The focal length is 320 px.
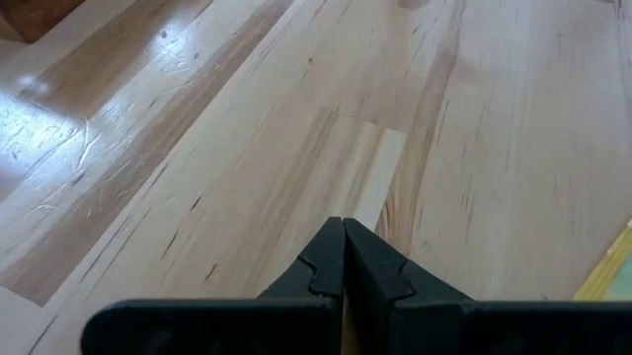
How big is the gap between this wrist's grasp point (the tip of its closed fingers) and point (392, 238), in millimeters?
16

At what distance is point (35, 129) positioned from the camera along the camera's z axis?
137 millimetres

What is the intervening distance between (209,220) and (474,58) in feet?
0.477

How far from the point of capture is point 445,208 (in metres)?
0.117

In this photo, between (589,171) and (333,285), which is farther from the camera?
(589,171)

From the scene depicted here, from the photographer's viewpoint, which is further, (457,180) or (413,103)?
(413,103)

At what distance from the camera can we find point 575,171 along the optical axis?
125 millimetres

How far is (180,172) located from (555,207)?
0.141 metres

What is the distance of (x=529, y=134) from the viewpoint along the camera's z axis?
13.4 centimetres

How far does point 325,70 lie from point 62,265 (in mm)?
130

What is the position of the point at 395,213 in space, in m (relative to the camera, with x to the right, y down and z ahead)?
(0.028, 0.012, 0.116)

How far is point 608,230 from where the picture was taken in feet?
0.366

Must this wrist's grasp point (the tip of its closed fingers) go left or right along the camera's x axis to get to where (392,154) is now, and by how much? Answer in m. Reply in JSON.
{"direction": "right", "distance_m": 0.020}

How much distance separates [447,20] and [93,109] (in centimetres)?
18.4

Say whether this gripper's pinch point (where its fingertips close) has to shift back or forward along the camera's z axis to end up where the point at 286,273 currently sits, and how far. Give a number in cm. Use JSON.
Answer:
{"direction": "back", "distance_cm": 4.3}

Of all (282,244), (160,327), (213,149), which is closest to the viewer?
(160,327)

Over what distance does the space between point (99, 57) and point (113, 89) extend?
2.7cm

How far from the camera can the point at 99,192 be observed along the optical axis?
120mm

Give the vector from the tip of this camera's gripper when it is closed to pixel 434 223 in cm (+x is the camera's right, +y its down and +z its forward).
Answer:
(3.1, -0.4, 0.4)

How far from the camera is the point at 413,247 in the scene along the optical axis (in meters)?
0.110

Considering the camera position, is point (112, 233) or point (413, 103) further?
point (413, 103)

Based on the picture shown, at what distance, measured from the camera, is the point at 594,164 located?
0.126m

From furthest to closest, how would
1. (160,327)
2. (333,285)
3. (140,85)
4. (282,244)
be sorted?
(140,85)
(282,244)
(333,285)
(160,327)

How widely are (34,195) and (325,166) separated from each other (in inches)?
4.41

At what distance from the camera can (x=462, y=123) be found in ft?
0.450

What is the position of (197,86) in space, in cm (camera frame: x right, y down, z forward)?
(-5.7, -4.4, 15.0)

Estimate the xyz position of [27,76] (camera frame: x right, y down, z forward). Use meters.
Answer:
(-0.141, -0.050, 0.154)
